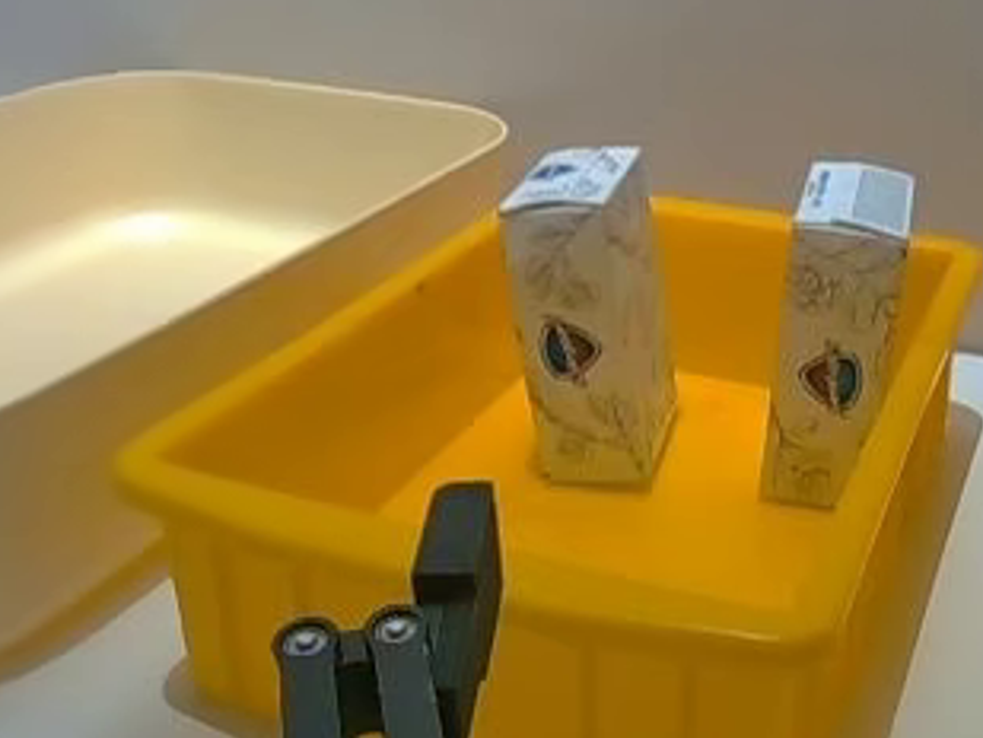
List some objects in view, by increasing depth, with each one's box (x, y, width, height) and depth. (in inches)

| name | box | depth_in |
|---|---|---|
| small beige box | [760, 162, 153, 344] | 14.6 |
| small beige box | [499, 146, 175, 338] | 15.0 |

